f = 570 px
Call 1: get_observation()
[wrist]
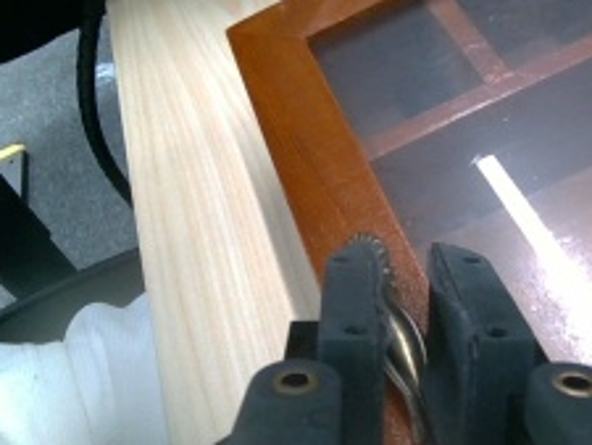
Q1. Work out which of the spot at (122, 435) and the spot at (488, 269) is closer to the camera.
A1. The spot at (488, 269)

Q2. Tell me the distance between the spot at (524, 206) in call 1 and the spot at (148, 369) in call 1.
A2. Approx. 21.1 cm

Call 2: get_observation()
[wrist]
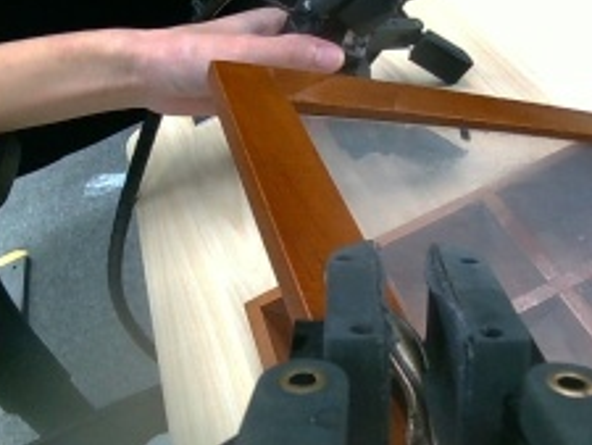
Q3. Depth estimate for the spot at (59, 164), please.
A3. Approx. 187.3 cm

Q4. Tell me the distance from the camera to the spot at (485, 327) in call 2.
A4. Approx. 7.7 cm

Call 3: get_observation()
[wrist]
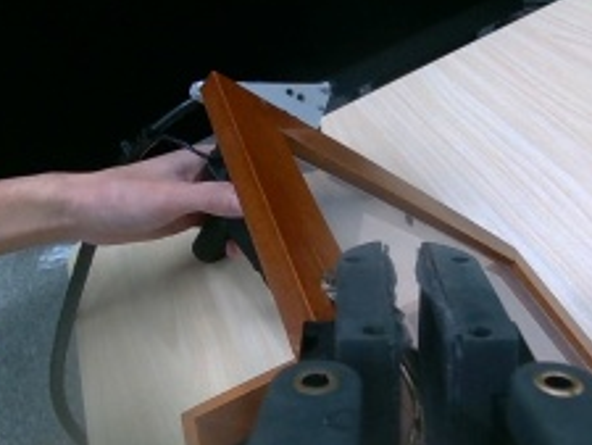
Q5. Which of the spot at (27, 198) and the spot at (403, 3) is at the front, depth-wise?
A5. The spot at (27, 198)

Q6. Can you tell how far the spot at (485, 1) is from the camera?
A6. Approx. 127.3 cm

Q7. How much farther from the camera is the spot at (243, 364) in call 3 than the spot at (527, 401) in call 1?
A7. 31.6 cm

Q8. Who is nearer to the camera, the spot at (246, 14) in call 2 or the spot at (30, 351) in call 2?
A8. The spot at (246, 14) in call 2

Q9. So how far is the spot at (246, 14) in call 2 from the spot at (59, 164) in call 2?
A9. Approx. 167.3 cm

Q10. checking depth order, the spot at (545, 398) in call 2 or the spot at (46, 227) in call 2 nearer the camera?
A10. The spot at (545, 398) in call 2

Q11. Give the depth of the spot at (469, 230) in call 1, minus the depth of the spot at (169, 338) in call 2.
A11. -18.3 cm

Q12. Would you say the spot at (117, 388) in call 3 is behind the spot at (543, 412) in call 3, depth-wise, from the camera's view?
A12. Yes

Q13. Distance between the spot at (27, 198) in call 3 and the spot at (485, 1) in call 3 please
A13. Approx. 117.4 cm

